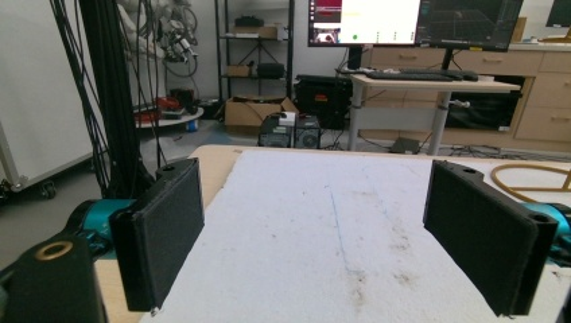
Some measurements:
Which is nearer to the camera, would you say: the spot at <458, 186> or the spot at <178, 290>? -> the spot at <458, 186>
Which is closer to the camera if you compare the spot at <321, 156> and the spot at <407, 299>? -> the spot at <407, 299>
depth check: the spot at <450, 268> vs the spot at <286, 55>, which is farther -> the spot at <286, 55>
